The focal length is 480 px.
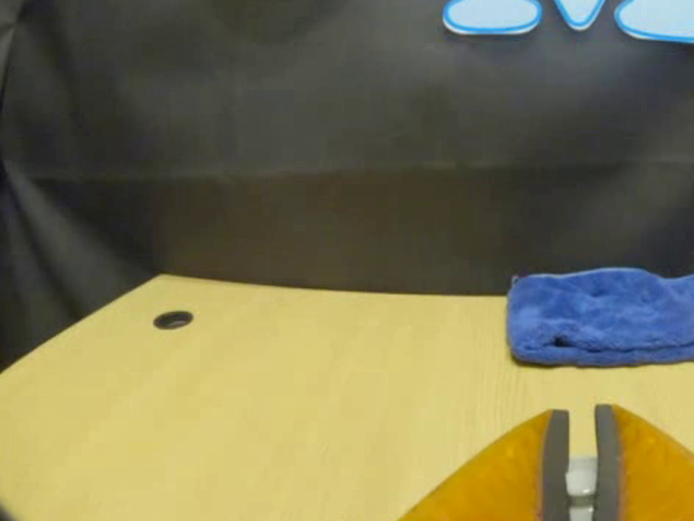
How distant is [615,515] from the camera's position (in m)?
0.074

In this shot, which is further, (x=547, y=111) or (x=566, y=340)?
(x=547, y=111)

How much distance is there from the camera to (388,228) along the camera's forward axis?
2.048 feet

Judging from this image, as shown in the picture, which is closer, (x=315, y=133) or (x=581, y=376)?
(x=581, y=376)

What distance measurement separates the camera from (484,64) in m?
0.512

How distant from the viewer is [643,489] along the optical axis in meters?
0.080

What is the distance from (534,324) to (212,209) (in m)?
0.504

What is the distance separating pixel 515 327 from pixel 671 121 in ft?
1.172

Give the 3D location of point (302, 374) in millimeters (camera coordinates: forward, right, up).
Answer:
(482, -55, -130)

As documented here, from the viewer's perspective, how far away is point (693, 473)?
78 millimetres

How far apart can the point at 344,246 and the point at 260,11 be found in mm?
394

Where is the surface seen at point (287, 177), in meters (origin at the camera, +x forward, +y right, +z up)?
(0.648, -0.088, 0.124)

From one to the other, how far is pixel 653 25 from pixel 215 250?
0.731 meters

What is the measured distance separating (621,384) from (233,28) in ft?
2.308

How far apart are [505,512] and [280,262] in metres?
0.635

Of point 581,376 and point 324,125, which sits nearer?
point 581,376

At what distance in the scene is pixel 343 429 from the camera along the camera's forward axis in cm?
38.5

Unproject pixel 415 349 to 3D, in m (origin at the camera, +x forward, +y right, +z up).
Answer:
(0.509, 0.070, -0.110)

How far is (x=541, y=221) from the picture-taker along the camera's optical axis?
0.554 m

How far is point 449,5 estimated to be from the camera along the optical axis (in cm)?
50.3

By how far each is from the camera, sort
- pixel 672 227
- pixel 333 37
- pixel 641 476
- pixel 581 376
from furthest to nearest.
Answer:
1. pixel 333 37
2. pixel 672 227
3. pixel 581 376
4. pixel 641 476

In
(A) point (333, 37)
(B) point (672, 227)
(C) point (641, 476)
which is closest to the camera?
(C) point (641, 476)

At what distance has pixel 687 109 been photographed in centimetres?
44.4
